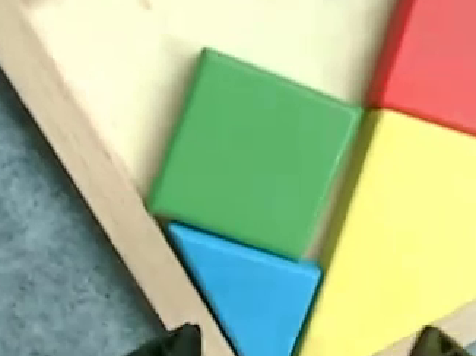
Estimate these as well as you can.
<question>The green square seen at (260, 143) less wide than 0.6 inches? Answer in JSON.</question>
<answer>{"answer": false}</answer>
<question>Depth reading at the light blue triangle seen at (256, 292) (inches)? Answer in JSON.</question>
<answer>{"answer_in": 5.6}</answer>
